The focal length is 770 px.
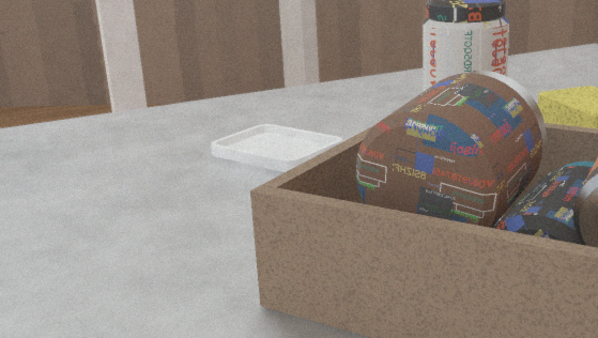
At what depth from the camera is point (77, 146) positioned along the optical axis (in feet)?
2.677

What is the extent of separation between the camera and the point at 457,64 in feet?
2.161

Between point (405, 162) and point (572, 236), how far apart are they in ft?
0.313

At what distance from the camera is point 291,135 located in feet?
2.597

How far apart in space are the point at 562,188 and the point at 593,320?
0.098 metres

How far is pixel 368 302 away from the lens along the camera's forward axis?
0.418 metres

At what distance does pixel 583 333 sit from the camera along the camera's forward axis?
0.350 metres

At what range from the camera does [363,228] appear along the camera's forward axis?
40.5cm

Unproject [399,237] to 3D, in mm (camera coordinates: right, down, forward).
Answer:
(52, 36, 393)

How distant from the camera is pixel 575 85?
3.103ft

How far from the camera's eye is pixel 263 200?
1.441 ft

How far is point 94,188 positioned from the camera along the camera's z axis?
68.8 cm

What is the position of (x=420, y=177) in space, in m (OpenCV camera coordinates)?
(0.066, 0.004, 0.412)

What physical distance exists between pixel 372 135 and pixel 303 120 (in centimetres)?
44.1

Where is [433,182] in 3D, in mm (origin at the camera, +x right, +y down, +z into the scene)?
(73, 7, 409)
